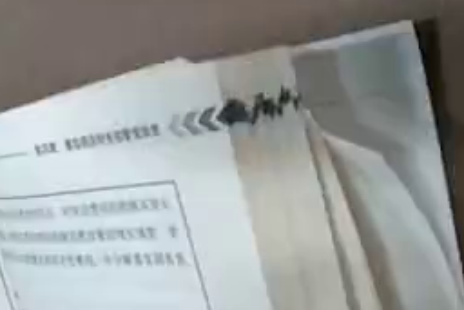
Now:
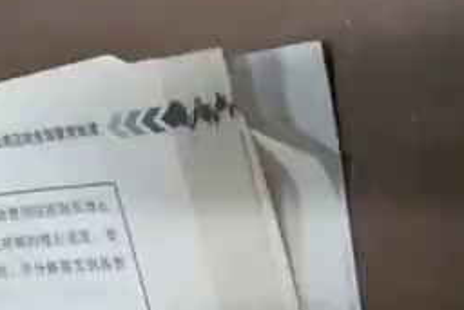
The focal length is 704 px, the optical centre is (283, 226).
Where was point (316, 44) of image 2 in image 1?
[405, 23]
